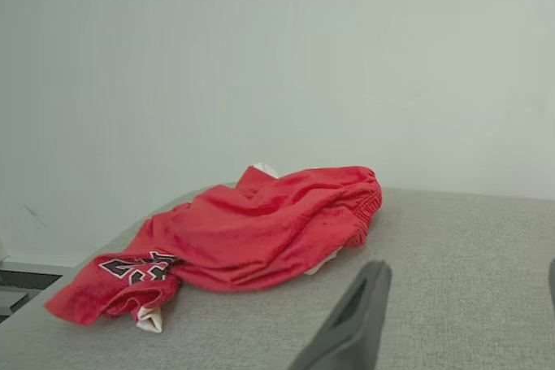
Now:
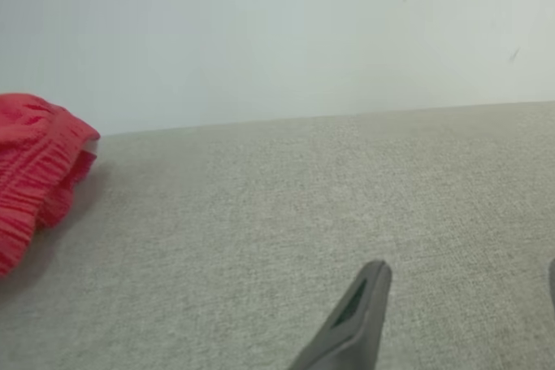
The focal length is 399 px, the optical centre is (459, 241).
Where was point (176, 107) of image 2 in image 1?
[386, 171]
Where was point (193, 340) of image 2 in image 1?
[435, 291]
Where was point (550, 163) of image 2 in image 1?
out of view
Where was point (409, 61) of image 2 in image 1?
[544, 162]
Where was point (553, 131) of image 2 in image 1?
out of view
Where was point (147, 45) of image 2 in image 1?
[381, 131]
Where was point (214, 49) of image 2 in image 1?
[420, 139]
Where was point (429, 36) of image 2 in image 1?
out of view
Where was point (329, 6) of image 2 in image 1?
[498, 122]
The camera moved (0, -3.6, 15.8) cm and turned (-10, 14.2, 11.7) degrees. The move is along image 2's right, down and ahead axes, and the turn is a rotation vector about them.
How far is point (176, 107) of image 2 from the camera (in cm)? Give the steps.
Match in image 1: (386, 171)
Lens distortion: too large to triangulate
Depth ≈ 42.3 cm
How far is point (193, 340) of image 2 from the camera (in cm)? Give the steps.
Match in image 1: (435, 291)
Lens distortion: small
Corrected for the turn = (435, 291) rotated by (10, -14.2, -11.7) degrees = (337, 236)
Shift in x = 337 - 193 = 144 px
Pixels from centre = 337 - 459 = -122 px
Depth = (focal length · move right - pixels from centre · move ahead) / shift = (399 · 0 - (-122) · 15.8) / 144 = (0 - (-1927.6)) / 144 = 1927.6 / 144 = 13.4 cm
